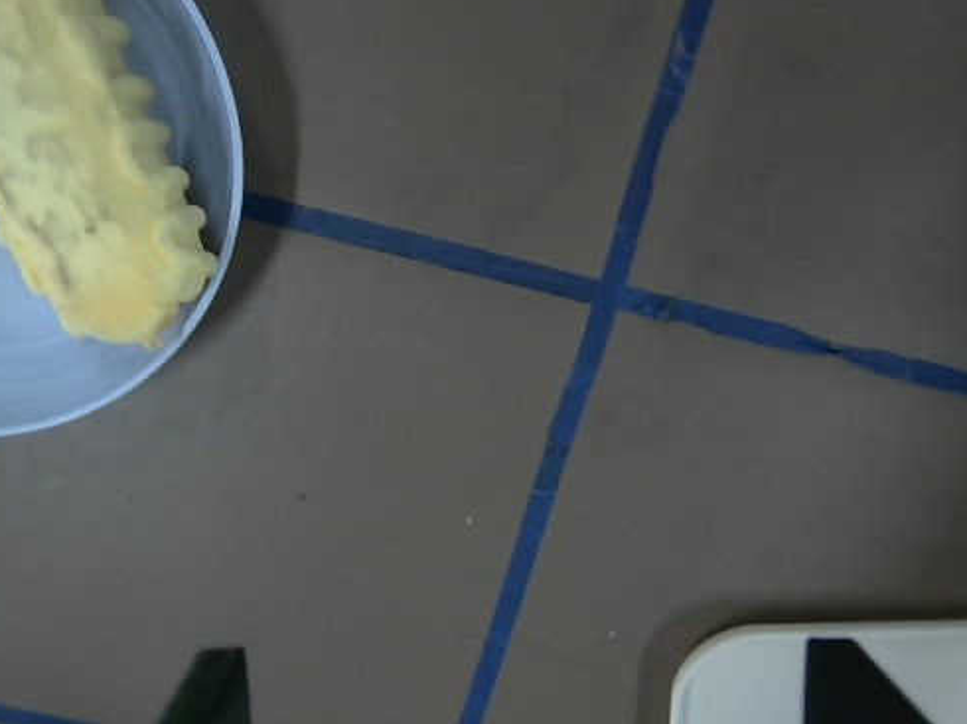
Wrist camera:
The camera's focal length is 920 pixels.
Query: what correction lines the end effector up with the bread at (10,44)? horizontal and vertical
Measure in cm.
Result: Aligning the claw with the bread at (10,44) in the tool frame takes 14.3 centimeters to the left and 13.0 centimeters up.
Query: How far into the scene is the bread at (10,44), counting from the camera, in cm?
Result: The bread at (10,44) has a depth from the camera of 27.1 centimeters.
